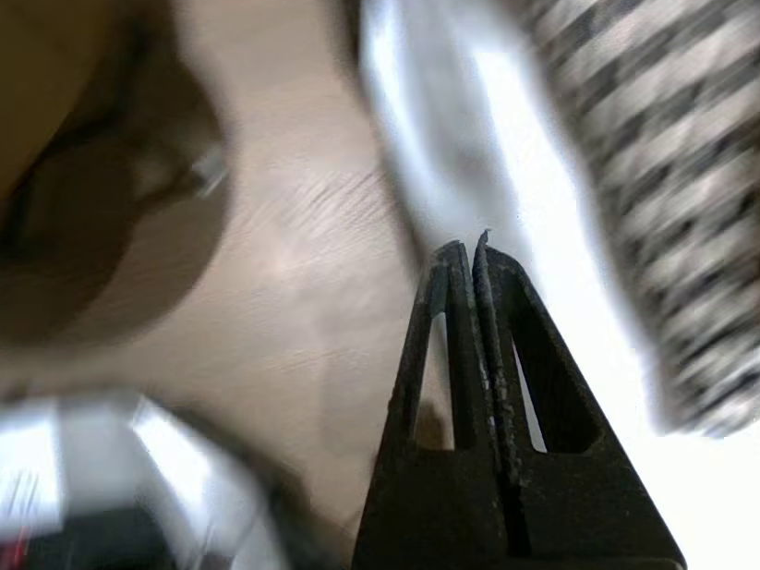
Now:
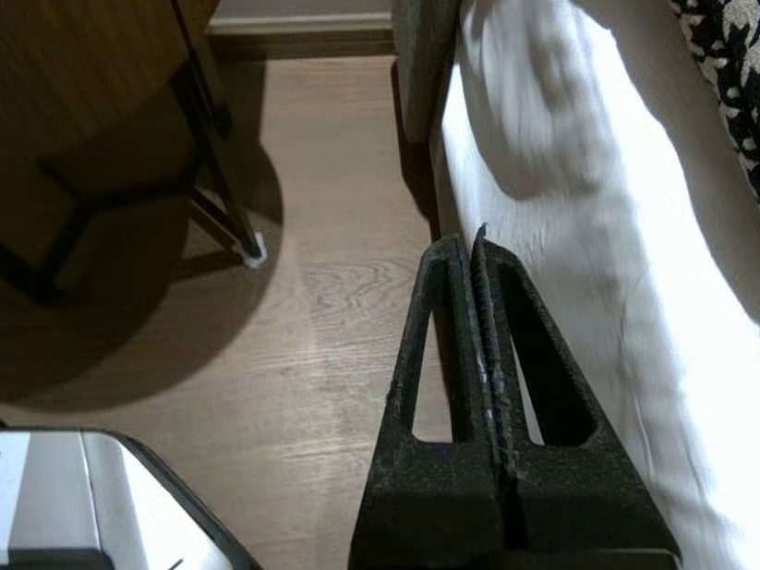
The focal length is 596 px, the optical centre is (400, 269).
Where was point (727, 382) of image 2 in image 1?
[614, 384]
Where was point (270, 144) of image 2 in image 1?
[191, 58]
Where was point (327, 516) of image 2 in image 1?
[325, 408]
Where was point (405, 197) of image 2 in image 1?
[346, 92]
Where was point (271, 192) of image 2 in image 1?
[206, 111]
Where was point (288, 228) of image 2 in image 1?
[231, 147]
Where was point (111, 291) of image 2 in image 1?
[78, 240]
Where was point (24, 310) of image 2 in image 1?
[1, 273]
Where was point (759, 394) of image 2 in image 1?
[639, 392]
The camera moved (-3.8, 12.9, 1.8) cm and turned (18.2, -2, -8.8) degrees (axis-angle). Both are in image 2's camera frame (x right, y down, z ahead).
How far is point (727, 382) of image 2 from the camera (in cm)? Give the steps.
Same point in image 1: (614, 384)
Lens distortion: small
With the camera's turn undone = (614, 384) rotated by (-18.2, 2, 8.8) degrees = (629, 644)
Shift in y = 644 - 382 = 262 px
Pixels from centre = 644 - 269 = 375 px
Depth = (focal length × move down - pixels from centre × move ahead) / shift = (596 × 12.9 - 375 × 1.8) / 262 = (7688.4 - 675) / 262 = 7013.4 / 262 = 26.8 cm
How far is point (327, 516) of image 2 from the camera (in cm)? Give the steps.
Same point in image 1: (325, 408)
Lens distortion: small
With the camera's turn undone = (325, 408) rotated by (-18.2, 2, 8.8) degrees = (299, 615)
Shift in y = 615 - 516 = 99 px
Pixels from centre = 615 - 269 = 346 px
Depth = (focal length × move down - pixels from centre × move ahead) / shift = (596 × 12.9 - 346 × 1.8) / 99 = (7688.4 - 622.8) / 99 = 7065.6 / 99 = 71.4 cm
